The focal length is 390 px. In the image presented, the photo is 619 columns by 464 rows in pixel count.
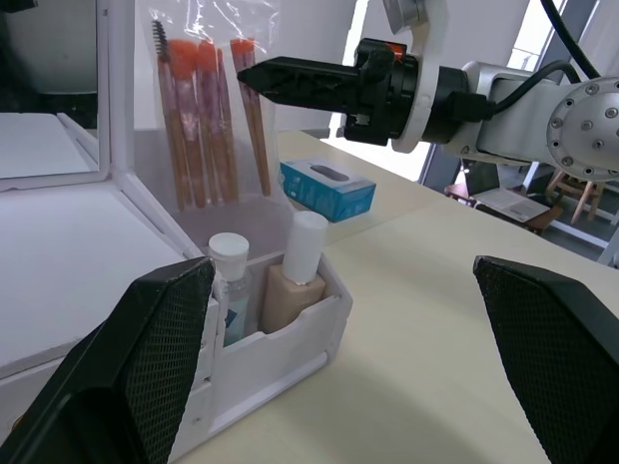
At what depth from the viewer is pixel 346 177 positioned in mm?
568

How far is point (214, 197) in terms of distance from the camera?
28.9 centimetres

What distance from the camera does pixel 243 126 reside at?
0.884 ft

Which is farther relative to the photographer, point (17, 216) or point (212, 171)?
point (212, 171)

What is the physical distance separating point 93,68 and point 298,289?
180 mm

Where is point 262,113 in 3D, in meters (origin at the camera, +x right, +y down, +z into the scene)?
(-0.033, -0.082, 0.270)

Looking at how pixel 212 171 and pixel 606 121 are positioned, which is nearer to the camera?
pixel 606 121

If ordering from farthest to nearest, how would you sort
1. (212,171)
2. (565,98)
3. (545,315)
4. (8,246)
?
(212,171) → (565,98) → (8,246) → (545,315)

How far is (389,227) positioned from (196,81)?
37.2 cm

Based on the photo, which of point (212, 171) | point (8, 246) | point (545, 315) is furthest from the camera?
point (212, 171)

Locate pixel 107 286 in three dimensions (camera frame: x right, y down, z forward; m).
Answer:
(-0.090, 0.024, 0.172)

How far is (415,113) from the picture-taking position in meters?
0.234

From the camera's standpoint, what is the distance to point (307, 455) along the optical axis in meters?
0.243

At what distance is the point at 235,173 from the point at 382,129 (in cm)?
11.0

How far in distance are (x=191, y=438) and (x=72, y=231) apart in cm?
13.2

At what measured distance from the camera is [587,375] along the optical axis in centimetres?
6.3

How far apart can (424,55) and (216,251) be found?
0.542 ft

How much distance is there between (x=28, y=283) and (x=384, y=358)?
0.258m

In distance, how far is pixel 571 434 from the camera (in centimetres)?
6.6

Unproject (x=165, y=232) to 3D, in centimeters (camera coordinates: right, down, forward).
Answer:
(-7.9, 0.0, 21.2)

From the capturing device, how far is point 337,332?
0.297m

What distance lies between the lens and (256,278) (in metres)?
0.261

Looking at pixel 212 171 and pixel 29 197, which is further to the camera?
pixel 212 171
